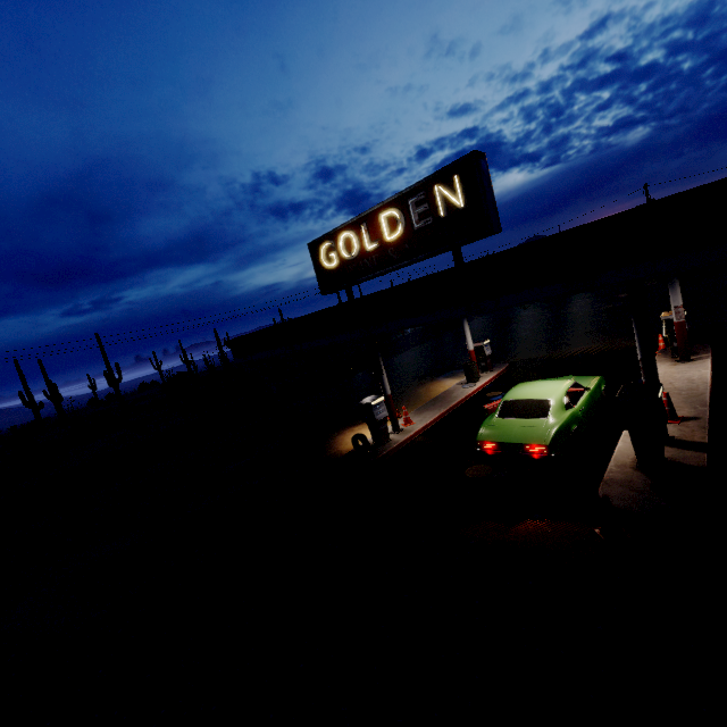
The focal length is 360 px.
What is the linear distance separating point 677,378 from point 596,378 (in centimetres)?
267

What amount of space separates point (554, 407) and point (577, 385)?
195 cm

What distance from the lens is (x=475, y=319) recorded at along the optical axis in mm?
39750

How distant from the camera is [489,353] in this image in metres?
17.4

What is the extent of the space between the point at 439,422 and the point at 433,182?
8.28 meters

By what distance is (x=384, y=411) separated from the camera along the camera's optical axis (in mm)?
12000

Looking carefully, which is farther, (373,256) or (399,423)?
(399,423)

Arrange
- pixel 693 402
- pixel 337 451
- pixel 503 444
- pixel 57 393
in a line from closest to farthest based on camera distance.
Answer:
1. pixel 503 444
2. pixel 693 402
3. pixel 337 451
4. pixel 57 393

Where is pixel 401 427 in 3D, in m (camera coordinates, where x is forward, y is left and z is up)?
(13.12, -1.37, -2.32)

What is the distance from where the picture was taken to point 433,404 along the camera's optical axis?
14812mm

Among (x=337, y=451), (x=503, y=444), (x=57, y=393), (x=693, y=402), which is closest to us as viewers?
(x=503, y=444)

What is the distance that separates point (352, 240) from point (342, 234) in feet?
1.29

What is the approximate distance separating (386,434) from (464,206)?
7.41 metres

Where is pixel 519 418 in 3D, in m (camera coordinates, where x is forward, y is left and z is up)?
(8.68, -3.73, -1.32)

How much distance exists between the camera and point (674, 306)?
11.8m

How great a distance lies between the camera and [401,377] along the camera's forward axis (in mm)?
21734

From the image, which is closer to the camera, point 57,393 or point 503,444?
point 503,444

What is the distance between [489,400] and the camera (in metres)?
14.1

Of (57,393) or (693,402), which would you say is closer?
(693,402)

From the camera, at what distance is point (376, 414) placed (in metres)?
11.7

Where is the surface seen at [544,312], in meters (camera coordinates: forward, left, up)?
(31.11, -15.51, 4.33)

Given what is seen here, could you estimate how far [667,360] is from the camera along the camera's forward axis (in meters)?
12.5

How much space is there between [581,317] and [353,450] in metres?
21.1
